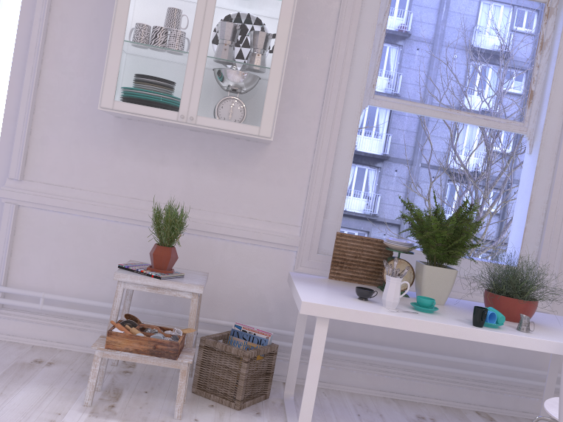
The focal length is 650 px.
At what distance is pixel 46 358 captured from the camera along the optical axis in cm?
324

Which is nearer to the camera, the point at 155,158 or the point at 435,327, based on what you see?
the point at 435,327

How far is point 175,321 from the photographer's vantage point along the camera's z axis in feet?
11.5

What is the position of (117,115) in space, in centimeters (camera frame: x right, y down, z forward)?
(-82, -48, 329)

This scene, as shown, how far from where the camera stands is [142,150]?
345 cm

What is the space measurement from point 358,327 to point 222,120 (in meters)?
1.36

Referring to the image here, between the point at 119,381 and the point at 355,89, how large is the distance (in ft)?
6.26

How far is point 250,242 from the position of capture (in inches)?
138

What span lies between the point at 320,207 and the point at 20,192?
1563 mm

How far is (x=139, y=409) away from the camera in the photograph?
279 cm

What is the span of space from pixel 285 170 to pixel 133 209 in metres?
0.82

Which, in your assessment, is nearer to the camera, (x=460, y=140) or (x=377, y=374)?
(x=377, y=374)

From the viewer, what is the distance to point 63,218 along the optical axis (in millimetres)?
3446

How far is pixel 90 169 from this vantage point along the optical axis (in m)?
3.44

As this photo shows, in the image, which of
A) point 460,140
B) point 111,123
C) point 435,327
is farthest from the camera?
point 460,140

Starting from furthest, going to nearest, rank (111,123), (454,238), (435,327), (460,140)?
(460,140) > (111,123) > (454,238) > (435,327)

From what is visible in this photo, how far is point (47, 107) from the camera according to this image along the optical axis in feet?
11.2

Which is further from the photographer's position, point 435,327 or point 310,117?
point 310,117

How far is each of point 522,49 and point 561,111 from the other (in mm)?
415

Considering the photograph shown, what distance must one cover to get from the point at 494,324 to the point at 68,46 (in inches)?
97.5

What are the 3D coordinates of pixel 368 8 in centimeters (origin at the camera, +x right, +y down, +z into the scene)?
(47, -109, 350)

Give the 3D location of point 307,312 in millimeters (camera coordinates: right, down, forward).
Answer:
(99, 390, 2519)

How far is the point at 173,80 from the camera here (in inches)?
120
